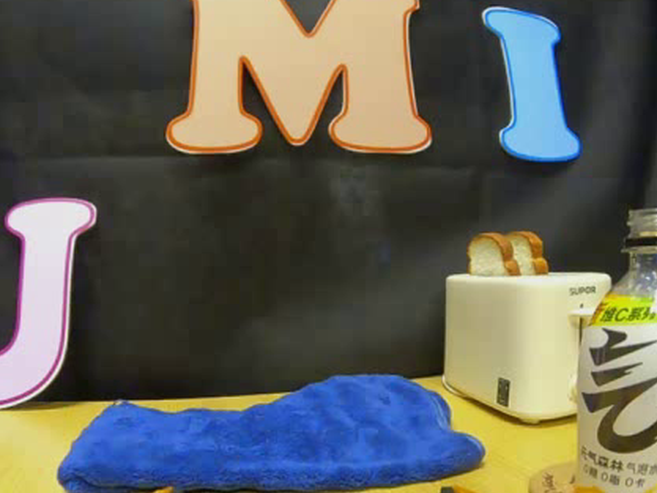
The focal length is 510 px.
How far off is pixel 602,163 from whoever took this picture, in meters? 0.74
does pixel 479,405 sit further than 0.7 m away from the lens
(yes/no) no
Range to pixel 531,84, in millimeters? 726
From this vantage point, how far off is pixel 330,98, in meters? 0.67
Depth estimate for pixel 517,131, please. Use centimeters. 72
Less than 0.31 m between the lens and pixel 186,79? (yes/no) no
